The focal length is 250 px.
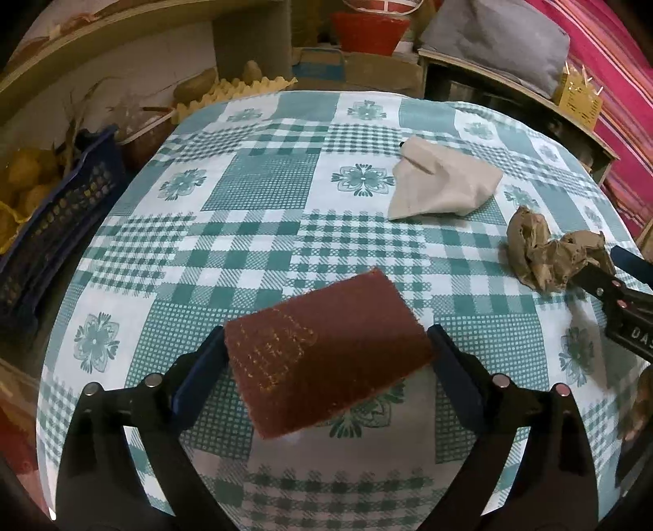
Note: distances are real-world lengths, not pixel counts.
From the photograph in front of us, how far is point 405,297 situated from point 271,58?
724mm

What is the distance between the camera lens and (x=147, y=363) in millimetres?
102

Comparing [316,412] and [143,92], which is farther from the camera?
[143,92]

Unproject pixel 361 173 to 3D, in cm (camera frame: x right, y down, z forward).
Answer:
(2.8, -6.9, 19.4)

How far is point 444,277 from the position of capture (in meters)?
0.135

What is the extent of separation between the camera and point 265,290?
0.131m

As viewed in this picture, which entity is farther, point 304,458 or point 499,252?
point 499,252

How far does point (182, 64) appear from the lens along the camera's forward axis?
1.488ft

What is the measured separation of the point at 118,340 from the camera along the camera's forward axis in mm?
107

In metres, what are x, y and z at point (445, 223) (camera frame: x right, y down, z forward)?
(0.083, -0.025, 0.161)

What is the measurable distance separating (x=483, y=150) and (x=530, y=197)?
0.289 feet

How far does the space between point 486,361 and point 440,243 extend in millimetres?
79

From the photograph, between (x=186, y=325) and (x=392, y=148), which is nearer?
(x=186, y=325)

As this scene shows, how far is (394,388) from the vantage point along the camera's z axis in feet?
0.328

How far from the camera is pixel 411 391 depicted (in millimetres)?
99

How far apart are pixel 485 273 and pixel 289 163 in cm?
17.3

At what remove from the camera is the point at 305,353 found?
0.098m
